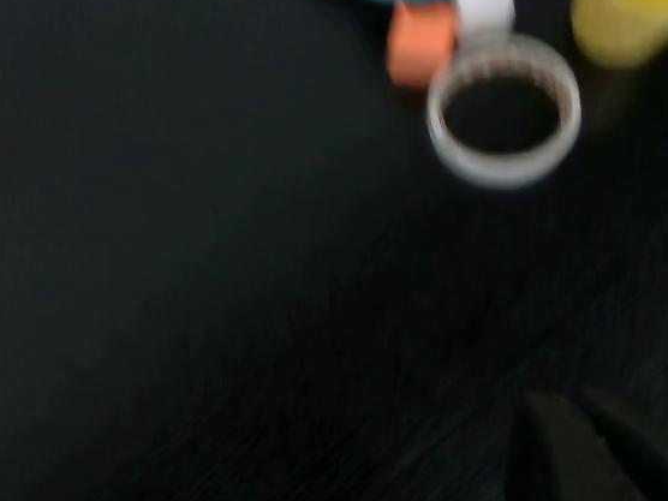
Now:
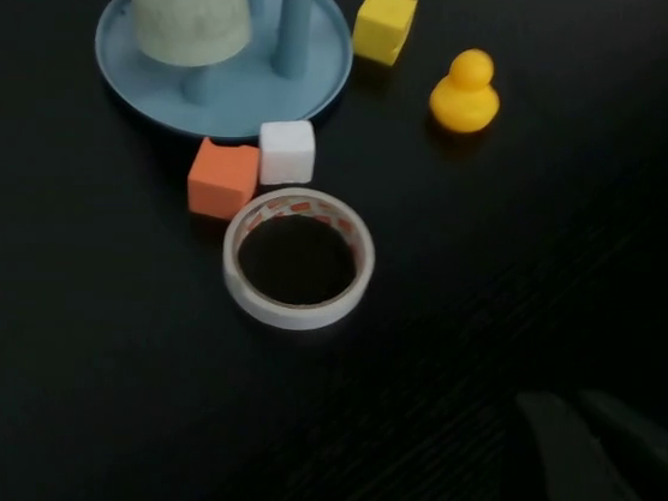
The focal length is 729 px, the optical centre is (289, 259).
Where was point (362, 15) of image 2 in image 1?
out of view
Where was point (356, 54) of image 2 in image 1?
out of view
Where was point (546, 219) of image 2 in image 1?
out of view
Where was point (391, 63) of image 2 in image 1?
out of view
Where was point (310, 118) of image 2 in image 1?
out of view
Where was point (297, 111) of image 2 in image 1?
out of view
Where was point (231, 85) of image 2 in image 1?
out of view
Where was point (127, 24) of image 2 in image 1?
out of view
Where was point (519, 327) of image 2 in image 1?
out of view
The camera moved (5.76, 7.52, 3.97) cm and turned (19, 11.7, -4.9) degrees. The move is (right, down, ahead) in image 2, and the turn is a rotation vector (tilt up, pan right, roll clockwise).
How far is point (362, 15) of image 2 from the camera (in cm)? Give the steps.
Match in image 1: out of view, so can't triangulate
Estimated depth ≈ 55.9 cm
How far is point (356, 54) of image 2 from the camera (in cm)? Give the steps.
Match in image 1: out of view, so can't triangulate
Estimated depth ≈ 58.1 cm
